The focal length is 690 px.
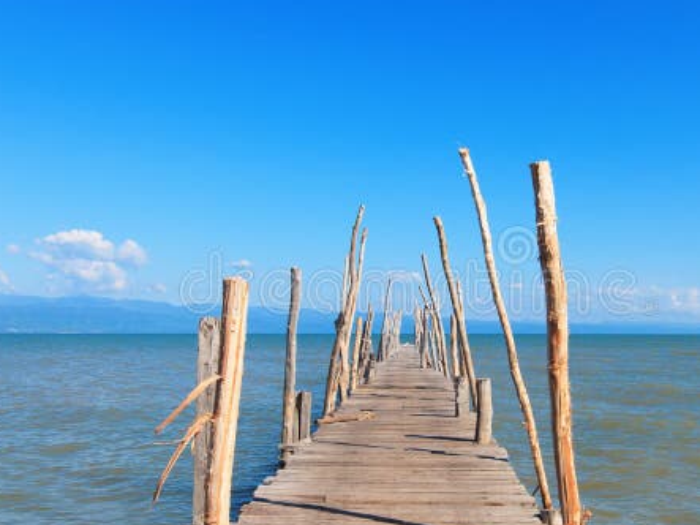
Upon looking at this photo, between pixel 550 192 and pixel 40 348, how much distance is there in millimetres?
83738

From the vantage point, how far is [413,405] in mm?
14494

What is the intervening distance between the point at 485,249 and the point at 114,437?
472 inches

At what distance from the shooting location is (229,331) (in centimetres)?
502

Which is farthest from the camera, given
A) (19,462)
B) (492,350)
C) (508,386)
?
(492,350)

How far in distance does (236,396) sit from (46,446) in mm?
11949

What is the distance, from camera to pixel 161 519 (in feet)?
32.4

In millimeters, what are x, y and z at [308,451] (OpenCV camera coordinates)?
(-531, 2583, 9411)

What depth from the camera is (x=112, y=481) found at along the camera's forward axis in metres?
12.0

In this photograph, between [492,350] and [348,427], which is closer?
[348,427]

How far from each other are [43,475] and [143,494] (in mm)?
2380

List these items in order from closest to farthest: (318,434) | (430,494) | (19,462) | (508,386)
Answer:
(430,494), (318,434), (19,462), (508,386)

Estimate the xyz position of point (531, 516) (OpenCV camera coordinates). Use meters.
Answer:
(1.64, 2.29, 6.01)

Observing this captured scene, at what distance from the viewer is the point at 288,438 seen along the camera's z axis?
10.4m

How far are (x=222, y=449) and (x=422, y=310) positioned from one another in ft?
84.5

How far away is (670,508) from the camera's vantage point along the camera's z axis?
9.75 m

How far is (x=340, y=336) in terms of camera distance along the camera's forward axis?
44.0ft

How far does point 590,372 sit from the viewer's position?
38.4m

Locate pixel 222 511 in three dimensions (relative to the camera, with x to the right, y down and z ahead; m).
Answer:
(-0.89, 1.78, 4.98)

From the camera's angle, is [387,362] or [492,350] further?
[492,350]

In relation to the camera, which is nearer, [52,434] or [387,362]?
[52,434]

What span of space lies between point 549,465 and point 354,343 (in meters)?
7.04

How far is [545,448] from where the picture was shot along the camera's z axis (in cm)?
1496
